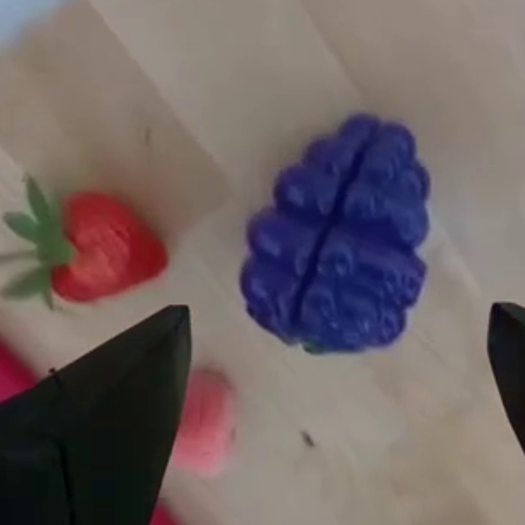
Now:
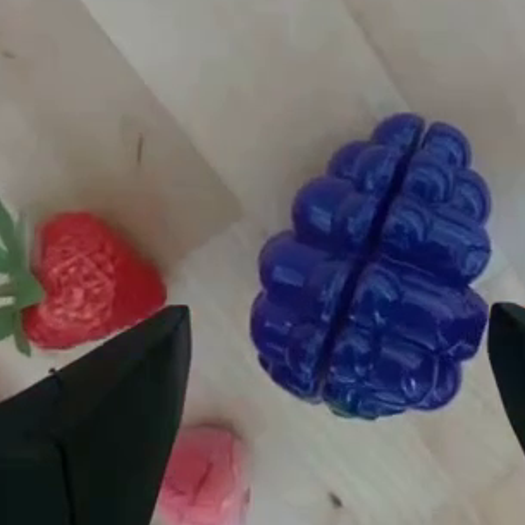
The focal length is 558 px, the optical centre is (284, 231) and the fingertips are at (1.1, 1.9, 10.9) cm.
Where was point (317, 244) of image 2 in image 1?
[292, 217]
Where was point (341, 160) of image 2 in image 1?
[313, 151]
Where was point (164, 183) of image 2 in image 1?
[168, 166]
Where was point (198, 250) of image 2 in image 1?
[196, 222]
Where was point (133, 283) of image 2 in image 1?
[143, 249]
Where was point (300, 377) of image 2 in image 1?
[279, 321]
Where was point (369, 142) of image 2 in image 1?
[334, 136]
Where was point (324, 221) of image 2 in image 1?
[298, 198]
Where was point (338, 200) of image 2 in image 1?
[309, 182]
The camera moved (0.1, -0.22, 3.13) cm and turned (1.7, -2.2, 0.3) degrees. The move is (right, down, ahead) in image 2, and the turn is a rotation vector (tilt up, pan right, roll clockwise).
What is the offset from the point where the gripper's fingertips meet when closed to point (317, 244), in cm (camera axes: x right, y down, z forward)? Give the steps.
In image 1: (292, 217)
Lens distortion: small
Without the rotation = (292, 217) rotated by (-1.7, 2.2, -0.3) degrees = (313, 233)
Disparity in y = 233 - 244 = -11 px
Pixels from centre = 233 - 231 = 2 px
Depth = (focal length * move down - pixels from centre * move ahead) / disparity = (558 * (-0.22) - 2 * 3.13) / (-11) = (-122.76 - 6.26) / (-11) = -129.02 / (-11) = 11.7 cm
Right of the camera = (x - centre x) * depth / focal length = (317 - 284) * 11.7 / 558 = 0.7 cm
Down from the camera = (y - centre y) * depth / focal length = (244 - 231) * 11.7 / 558 = 0.3 cm
From the fingertips = (right, down, depth) - fingertips = (0.7, 0.3, 11.7) - (1.1, 1.9, 10.9) = (-0.4, -1.6, 0.8) cm
Between the fingers? maybe
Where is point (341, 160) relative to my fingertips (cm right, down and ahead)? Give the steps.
In image 1: (313, 151)
Lens distortion: small
Without the rotation = (313, 151) rotated by (-1.7, 2.2, -0.3) degrees = (334, 167)
Disparity in x = 334 - 341 = -7 px, too small to triangulate
Estimated depth ~ 11.7 cm
Right of the camera = (x - centre x) * depth / focal length = (341 - 284) * 11.7 / 558 = 1.2 cm
Down from the camera = (y - centre y) * depth / focal length = (160 - 231) * 11.7 / 558 = -1.5 cm
From the fingertips = (right, down, depth) - fingertips = (1.2, -1.5, 11.7) - (1.1, 1.9, 10.9) = (0.1, -3.4, 0.8) cm
Between the fingers? no
